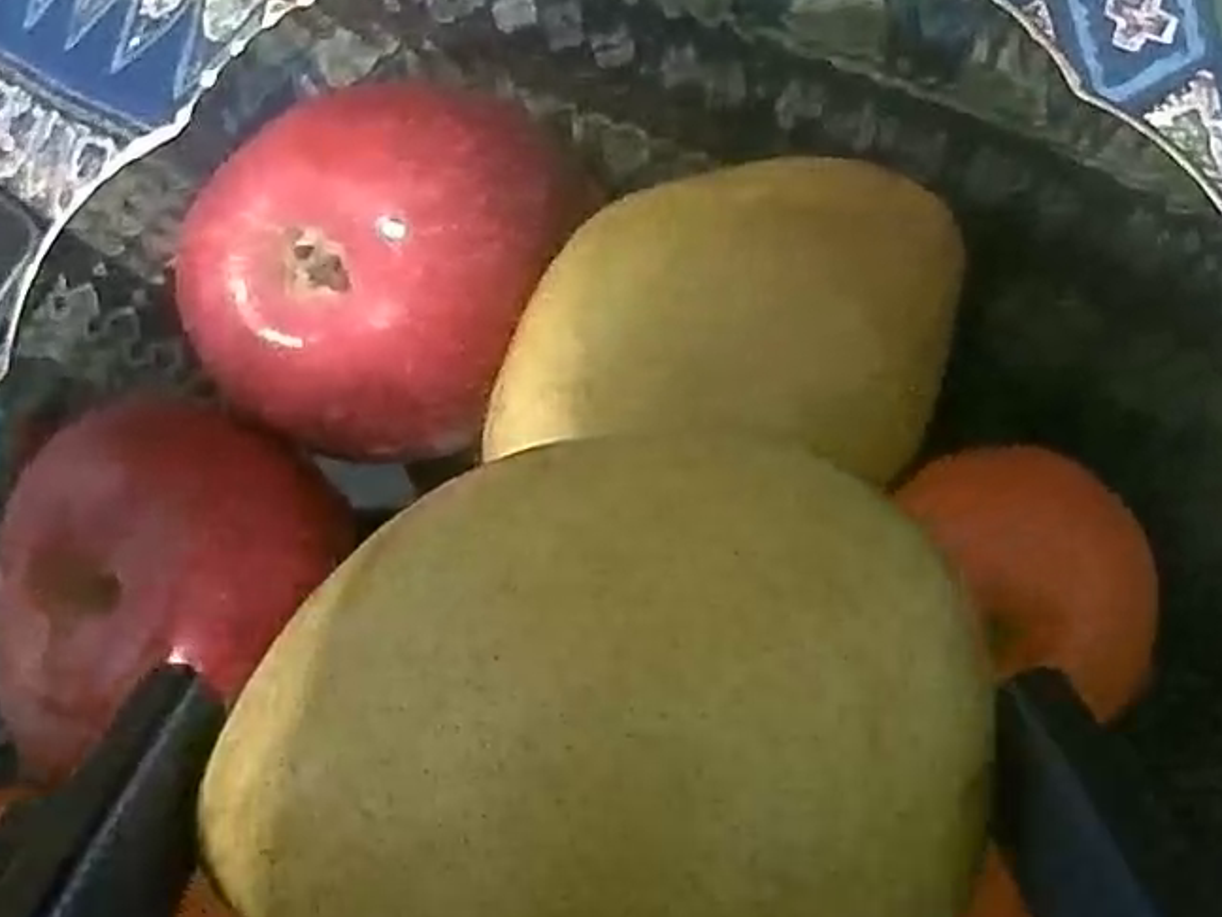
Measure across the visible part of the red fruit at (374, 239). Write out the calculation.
Physical size ≈ 6.2 cm
Edges: (277, 428), (454, 88)
Apparent size = √((454 − 277)² + (428 − 88)²) = 383 px
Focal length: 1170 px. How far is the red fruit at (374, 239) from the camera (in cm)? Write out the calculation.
Distance = focal length × physical size / apparent size = 1170 × 6.2 / 383 = 18.9 cm
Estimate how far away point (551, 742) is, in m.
0.09
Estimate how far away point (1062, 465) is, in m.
0.15
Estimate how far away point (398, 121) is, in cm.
18.2
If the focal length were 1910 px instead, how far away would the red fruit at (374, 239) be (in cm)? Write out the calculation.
Distance = focal length × physical size / apparent size = 1910 × 6.2 / 383 = 30.9 cm
